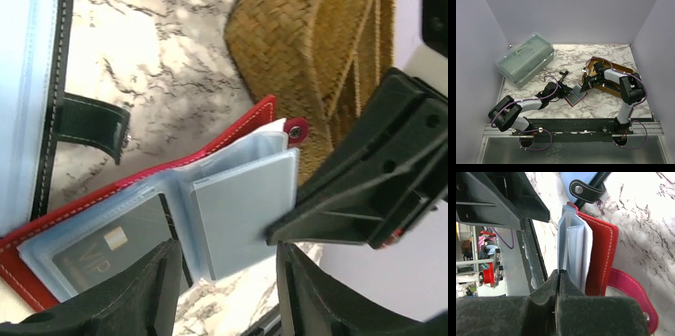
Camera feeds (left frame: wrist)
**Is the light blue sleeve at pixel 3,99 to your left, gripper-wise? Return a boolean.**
true

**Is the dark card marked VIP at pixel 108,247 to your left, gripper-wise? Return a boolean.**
true

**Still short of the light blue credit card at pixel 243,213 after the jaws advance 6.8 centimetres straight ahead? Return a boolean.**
false

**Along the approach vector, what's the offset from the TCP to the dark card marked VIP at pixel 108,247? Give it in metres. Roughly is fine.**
0.01 metres

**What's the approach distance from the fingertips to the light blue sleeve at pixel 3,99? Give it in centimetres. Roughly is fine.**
3 centimetres

